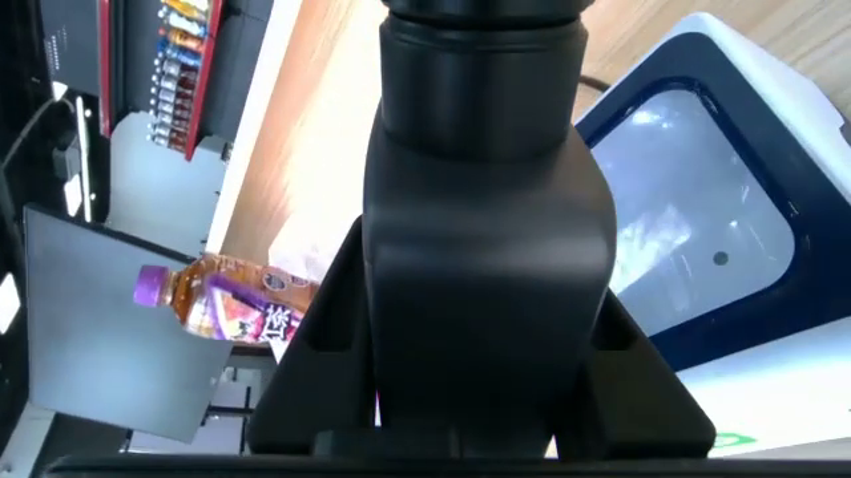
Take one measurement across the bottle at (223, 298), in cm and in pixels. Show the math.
Actual size ≈ 6.1 cm
Opposite edges: (214, 338), (233, 258)
Apparent size = √((233 - 214)² + (338 - 258)²) = 82 px
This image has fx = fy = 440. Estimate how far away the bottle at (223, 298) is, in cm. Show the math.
Distance = focal length · actual size / apparent size = 440 · 6.1 / 82 = 32.7 cm
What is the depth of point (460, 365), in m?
0.07
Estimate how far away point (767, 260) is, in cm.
10.8
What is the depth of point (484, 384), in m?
0.08
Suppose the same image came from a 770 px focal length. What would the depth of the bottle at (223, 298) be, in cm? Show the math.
Distance = focal length · actual size / apparent size = 770 · 6.1 / 82 = 57.3 cm
